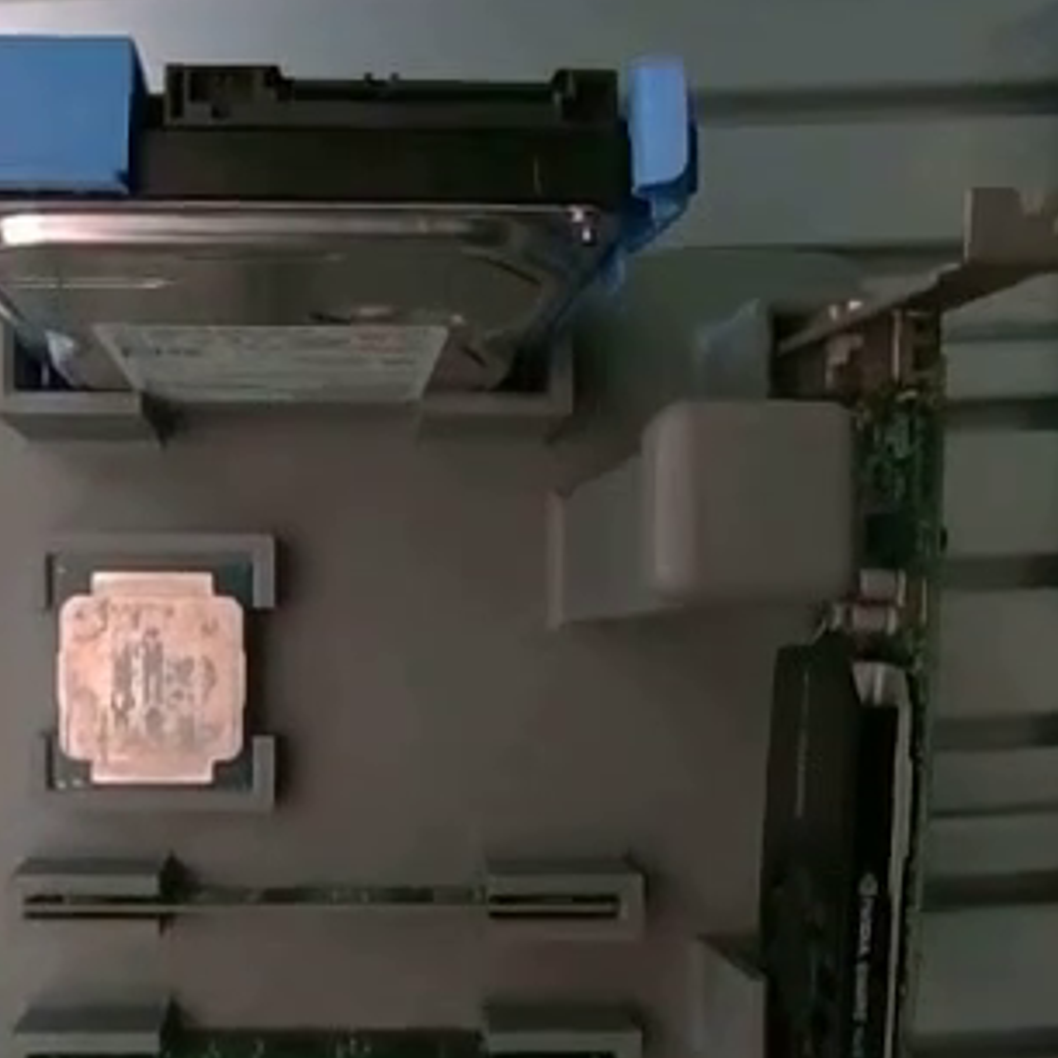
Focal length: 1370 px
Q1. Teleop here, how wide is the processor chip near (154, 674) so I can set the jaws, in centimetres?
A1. About 4.4 cm

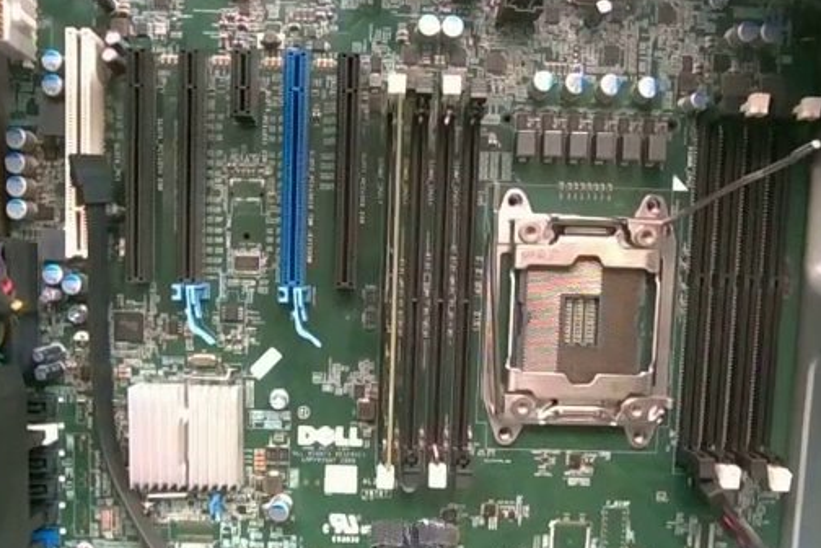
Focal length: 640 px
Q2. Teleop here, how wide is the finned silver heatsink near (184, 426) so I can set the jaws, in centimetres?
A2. About 4.5 cm

